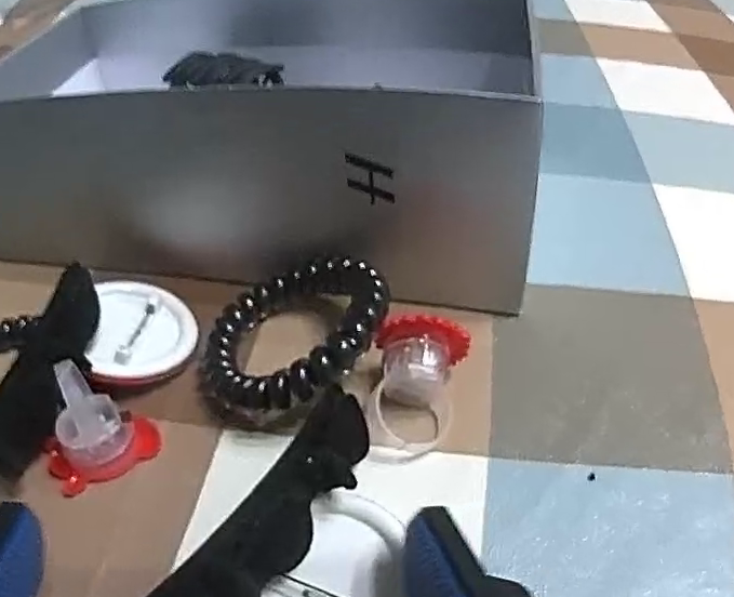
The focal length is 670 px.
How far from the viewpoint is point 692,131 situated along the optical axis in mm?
269

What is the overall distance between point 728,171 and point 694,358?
4.54 inches

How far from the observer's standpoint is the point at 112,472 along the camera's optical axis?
0.147m

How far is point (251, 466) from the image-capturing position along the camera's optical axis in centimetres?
15.1

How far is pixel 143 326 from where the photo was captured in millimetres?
179

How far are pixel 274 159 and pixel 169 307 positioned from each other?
54 millimetres

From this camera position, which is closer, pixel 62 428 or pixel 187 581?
pixel 187 581

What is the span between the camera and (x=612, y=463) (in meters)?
0.148

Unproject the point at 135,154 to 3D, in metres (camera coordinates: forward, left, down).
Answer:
(0.175, 0.063, -0.041)

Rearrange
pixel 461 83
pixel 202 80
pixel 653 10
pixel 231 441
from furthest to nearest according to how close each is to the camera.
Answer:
pixel 653 10, pixel 461 83, pixel 202 80, pixel 231 441

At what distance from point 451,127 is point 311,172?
3.8cm

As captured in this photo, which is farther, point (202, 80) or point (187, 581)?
point (202, 80)

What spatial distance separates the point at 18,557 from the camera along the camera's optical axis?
0.090 m

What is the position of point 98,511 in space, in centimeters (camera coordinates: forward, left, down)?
(14.1, 6.1, 5.0)

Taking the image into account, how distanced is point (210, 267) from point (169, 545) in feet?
0.296

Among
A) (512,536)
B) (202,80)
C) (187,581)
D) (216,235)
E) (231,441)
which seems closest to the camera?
(187,581)

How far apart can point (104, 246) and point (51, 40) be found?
0.324 ft

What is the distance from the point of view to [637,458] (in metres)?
0.148

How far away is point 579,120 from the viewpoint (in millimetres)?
275

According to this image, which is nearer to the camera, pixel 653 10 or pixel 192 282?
pixel 192 282

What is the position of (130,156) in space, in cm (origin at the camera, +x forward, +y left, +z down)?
(17.6, 6.5, -4.1)

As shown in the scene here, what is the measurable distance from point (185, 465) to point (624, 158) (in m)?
0.202

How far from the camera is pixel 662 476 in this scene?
0.144m
